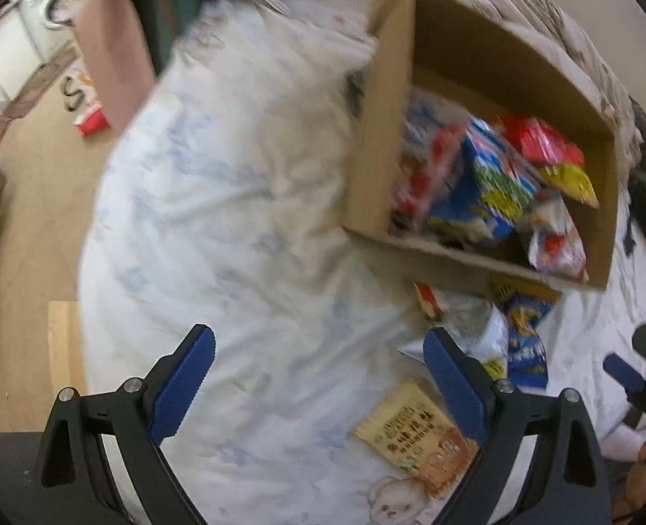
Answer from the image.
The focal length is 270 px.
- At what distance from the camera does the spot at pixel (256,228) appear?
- 7.9 in
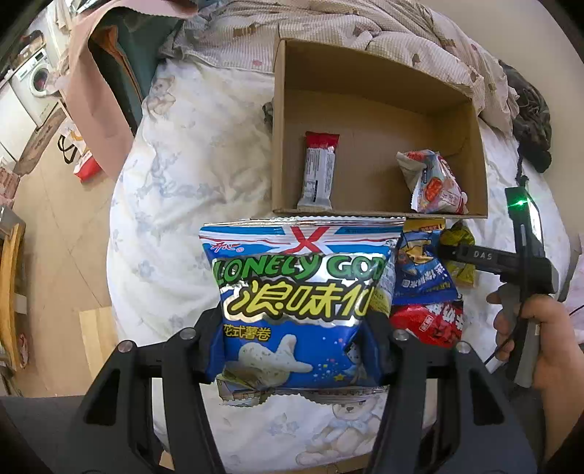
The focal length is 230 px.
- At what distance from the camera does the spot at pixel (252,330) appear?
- 3.3 in
